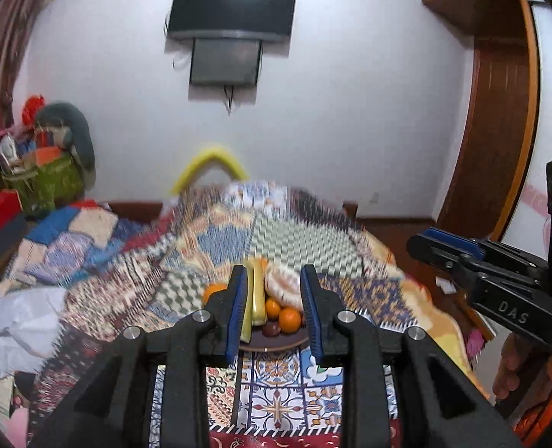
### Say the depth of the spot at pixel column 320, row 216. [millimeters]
687 mm

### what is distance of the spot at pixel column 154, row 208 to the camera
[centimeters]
85 cm

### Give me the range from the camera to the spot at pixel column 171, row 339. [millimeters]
65 mm

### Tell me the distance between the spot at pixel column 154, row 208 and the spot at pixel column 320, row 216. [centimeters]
64 cm

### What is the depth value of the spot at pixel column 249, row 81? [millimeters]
1141 mm

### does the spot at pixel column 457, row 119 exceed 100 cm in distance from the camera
yes

